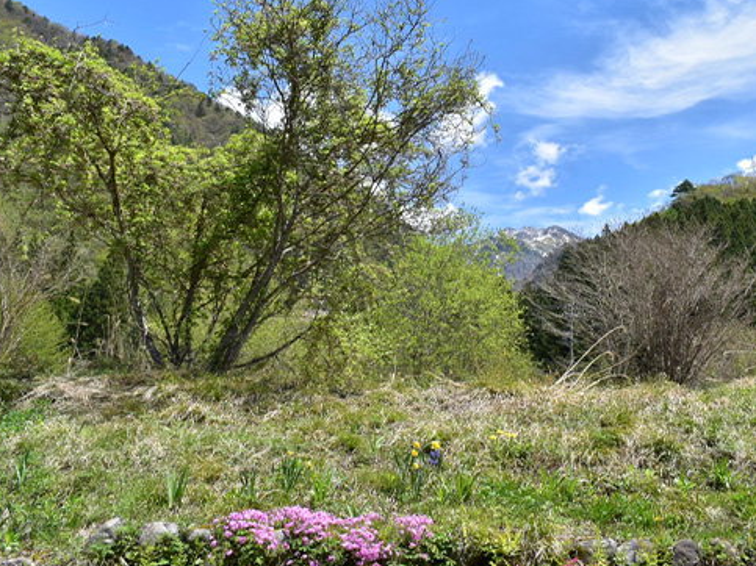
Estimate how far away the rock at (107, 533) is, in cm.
278.5
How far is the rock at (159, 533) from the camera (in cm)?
278.3
